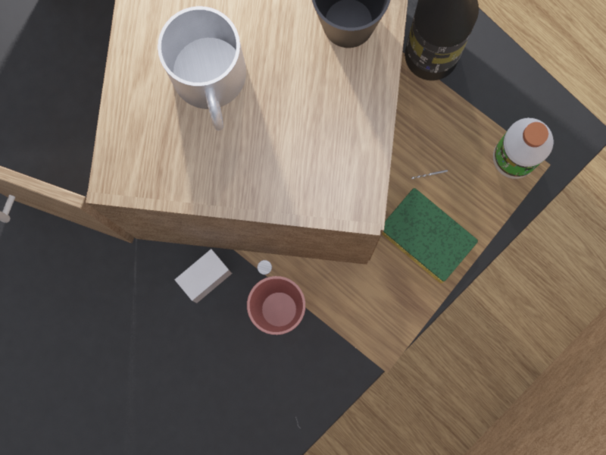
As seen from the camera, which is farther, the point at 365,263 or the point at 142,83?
the point at 365,263

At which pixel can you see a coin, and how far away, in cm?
(264, 267), 140.3 cm

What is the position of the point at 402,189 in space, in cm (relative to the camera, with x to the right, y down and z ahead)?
(13.8, -5.3, 141.7)

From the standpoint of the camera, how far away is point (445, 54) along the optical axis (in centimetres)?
131.7

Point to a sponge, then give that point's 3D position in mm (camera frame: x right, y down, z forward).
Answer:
[428,236], at (168, 12, 1372)

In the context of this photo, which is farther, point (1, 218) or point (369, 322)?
point (369, 322)

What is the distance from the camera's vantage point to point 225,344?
139.2cm

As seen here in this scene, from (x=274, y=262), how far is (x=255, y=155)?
0.32 meters

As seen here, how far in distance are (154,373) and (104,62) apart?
17.38 inches

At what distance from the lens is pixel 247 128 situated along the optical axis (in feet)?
3.66

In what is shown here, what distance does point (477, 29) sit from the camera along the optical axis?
4.745 feet

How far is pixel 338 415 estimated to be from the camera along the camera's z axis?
1.38m

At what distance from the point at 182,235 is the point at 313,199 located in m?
0.27

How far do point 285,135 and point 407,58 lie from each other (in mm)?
369

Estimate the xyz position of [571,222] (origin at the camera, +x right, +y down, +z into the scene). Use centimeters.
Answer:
(55.5, -1.0, 211.9)

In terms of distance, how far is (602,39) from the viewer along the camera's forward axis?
2.17 meters

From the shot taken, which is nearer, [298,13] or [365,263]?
[298,13]

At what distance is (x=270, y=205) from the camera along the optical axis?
110.4 centimetres

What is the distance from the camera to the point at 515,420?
1.91 meters
